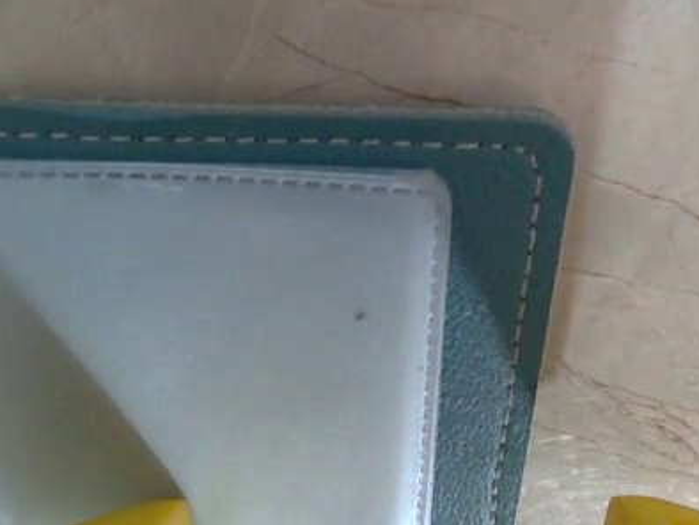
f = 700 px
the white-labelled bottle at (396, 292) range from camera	Not visible.
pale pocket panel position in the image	(236, 359)
